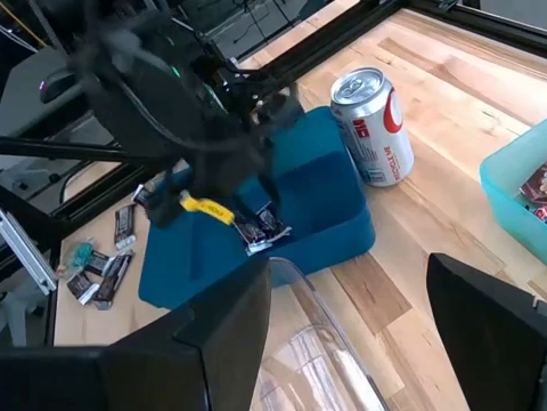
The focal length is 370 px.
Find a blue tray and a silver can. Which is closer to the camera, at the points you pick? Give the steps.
Blue tray: pixel (194, 251), depth ≈ 48.5 cm
Silver can: pixel (366, 110), depth ≈ 34.2 cm
Depths: 34.2 < 48.5
Closer: silver can
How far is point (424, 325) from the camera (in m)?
0.319
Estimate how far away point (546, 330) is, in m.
0.062
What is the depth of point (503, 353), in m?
0.069
